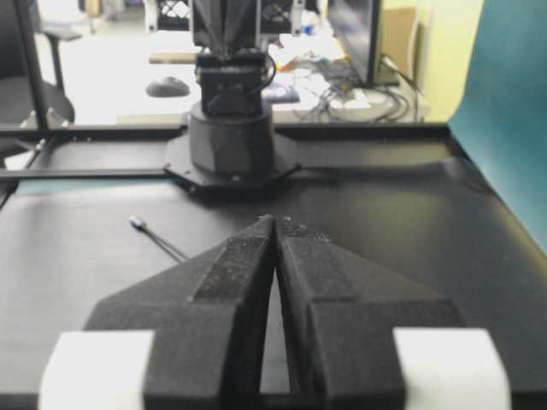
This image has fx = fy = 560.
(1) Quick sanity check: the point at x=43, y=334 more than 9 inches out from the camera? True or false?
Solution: True
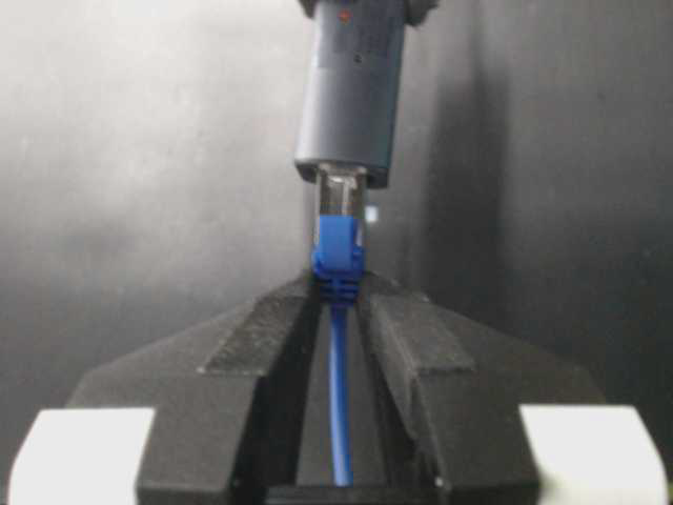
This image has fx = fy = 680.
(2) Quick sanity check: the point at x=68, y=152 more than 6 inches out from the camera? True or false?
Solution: True
